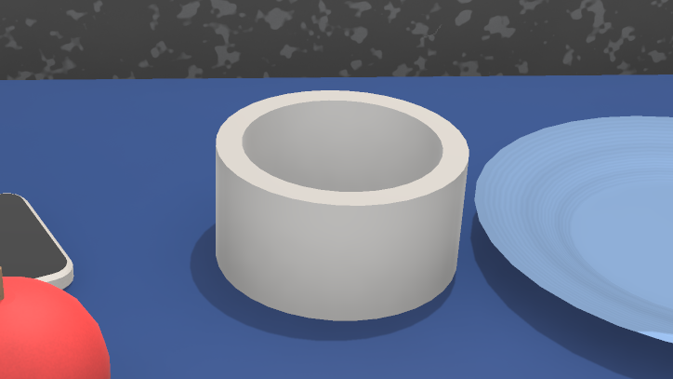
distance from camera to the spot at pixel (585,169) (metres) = 0.542
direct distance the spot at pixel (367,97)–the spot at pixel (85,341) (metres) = 0.189
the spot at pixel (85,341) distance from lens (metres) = 0.356
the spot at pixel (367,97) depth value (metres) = 0.505
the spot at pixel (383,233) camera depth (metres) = 0.434
